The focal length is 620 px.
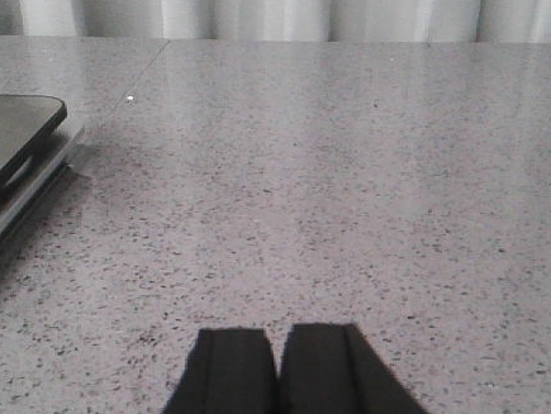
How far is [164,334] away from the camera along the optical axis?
24.1 centimetres

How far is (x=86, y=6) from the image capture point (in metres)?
0.67

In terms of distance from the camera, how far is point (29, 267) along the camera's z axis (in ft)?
0.92

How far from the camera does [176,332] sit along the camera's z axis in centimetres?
24.3

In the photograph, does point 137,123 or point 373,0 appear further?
point 373,0

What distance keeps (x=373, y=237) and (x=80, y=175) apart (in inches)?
6.99

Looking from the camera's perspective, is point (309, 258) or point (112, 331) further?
point (309, 258)

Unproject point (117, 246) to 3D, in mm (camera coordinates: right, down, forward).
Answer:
(-76, 19, 299)

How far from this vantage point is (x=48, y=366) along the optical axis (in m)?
0.23

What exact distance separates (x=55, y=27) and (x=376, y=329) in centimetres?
56.3

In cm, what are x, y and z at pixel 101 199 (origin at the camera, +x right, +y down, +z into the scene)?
(-9.5, -0.4, 34.1)

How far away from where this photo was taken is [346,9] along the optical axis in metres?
0.67

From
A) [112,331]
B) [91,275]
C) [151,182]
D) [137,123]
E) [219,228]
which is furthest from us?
[137,123]

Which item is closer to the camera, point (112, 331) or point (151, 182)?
point (112, 331)

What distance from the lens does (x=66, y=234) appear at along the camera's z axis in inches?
12.07

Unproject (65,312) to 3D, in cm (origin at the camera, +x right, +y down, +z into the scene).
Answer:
(-8.6, 4.3, 25.3)

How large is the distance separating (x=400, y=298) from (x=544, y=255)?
0.08m

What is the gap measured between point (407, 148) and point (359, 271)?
0.15 meters

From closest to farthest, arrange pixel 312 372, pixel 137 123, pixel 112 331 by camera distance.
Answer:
pixel 312 372, pixel 112 331, pixel 137 123

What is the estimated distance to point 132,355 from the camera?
232 mm

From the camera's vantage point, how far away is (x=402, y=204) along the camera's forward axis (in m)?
0.34

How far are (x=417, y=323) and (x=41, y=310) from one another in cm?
15.2

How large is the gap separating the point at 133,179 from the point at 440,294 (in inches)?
7.44
